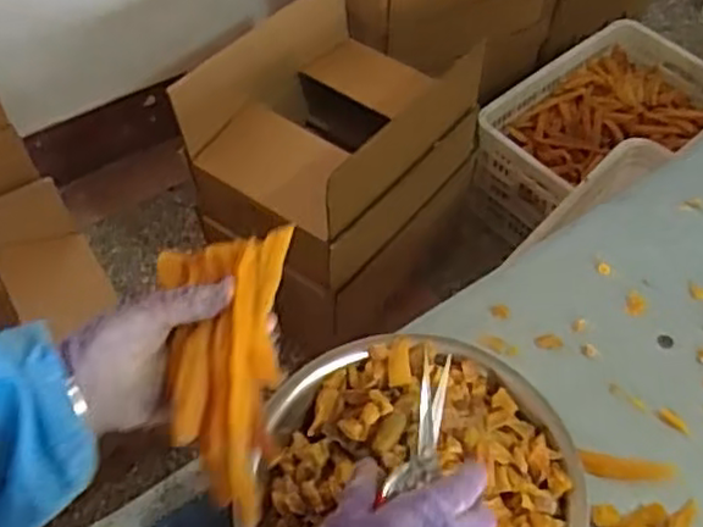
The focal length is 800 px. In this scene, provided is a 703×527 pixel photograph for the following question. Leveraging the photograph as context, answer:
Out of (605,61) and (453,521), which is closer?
(453,521)

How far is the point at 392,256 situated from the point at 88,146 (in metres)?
0.754

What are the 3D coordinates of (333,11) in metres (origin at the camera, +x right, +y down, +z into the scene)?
(-0.029, -0.471, 1.476)

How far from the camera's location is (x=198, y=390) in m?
0.543

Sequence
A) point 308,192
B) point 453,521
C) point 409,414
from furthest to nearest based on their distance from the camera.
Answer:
1. point 308,192
2. point 409,414
3. point 453,521

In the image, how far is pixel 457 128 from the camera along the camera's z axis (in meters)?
1.451

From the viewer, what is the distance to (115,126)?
177.4 cm

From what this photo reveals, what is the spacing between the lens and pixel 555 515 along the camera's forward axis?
2.044 ft

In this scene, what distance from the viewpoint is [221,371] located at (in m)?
0.549

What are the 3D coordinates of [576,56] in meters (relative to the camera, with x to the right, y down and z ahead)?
(0.546, -0.500, 1.859)

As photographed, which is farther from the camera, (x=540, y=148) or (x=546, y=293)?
(x=540, y=148)

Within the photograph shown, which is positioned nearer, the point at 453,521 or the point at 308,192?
the point at 453,521

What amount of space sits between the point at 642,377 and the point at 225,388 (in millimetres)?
423

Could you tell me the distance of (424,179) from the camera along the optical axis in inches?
56.39

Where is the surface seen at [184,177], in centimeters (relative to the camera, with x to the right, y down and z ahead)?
(-36.9, -20.0, 186.5)

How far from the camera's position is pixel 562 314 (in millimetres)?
794

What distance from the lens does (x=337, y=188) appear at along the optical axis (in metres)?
1.255

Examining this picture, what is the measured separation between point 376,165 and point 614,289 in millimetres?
571

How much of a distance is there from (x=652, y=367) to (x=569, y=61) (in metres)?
1.218

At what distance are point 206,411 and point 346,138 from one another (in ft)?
3.367

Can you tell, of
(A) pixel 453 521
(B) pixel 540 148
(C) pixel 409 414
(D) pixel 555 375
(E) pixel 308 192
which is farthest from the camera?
(B) pixel 540 148

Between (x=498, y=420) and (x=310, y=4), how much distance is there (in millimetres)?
1000

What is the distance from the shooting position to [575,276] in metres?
0.820
